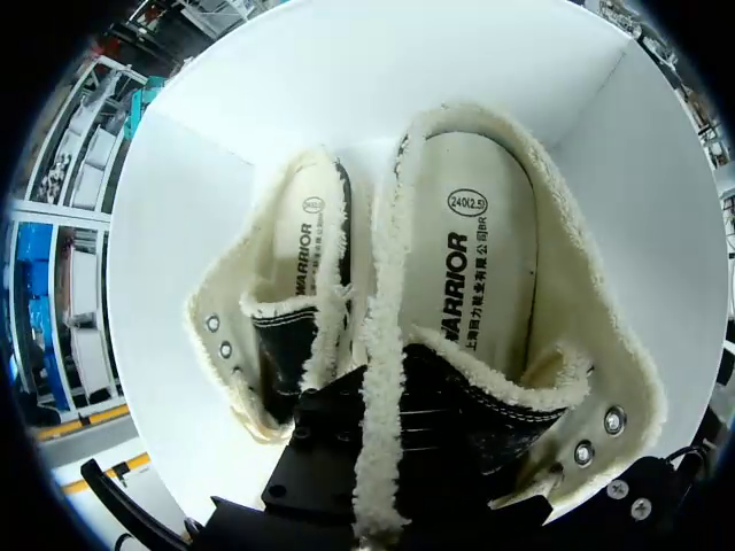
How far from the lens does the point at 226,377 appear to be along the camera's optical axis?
0.119m

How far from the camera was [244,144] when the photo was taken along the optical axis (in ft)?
0.525

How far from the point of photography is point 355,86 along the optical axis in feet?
0.371

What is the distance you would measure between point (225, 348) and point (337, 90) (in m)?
0.173

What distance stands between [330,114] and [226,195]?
0.112 metres

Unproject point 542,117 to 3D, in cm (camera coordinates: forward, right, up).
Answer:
(11.7, 12.6, 12.4)

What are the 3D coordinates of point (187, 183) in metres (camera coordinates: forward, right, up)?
(0.128, -0.138, 0.074)

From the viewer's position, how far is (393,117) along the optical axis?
14.8 centimetres

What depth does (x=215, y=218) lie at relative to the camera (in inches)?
6.43

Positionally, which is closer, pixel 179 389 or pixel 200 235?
pixel 179 389

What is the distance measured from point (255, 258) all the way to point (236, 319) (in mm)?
45

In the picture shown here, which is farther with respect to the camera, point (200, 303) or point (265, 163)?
point (265, 163)

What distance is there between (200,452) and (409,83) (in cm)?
29.4

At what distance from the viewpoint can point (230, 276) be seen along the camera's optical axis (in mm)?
130

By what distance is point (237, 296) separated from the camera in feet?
0.441

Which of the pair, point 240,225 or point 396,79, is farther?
point 240,225

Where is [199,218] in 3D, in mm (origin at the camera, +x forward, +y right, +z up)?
(145, -134, 49)

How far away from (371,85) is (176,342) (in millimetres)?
207

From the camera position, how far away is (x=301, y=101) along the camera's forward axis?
0.401 ft

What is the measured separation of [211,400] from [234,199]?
0.568 feet

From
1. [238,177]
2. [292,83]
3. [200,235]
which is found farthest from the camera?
[238,177]

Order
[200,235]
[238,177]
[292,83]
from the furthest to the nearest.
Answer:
1. [238,177]
2. [200,235]
3. [292,83]

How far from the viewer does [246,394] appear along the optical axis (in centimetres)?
12.6
